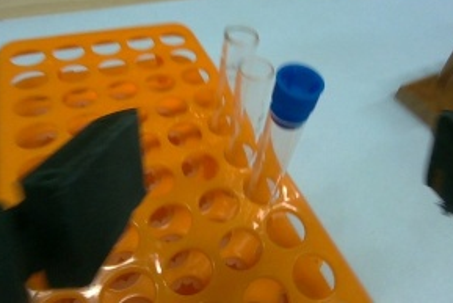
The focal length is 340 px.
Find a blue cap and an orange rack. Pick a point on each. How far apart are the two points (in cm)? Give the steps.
Blue cap: at (298, 80), depth ≈ 11.4 cm
Orange rack: at (213, 248), depth ≈ 13.8 cm
Difference across the image ≈ 7.3 cm
Depth difference = 13.8 - 11.4 = 2.4 cm
Distance = √(difference across the image² + depth difference²) = √(7.3² + 2.4²) = 7.7 cm
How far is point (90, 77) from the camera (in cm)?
20.0
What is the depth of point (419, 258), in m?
0.202
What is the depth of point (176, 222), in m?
0.148
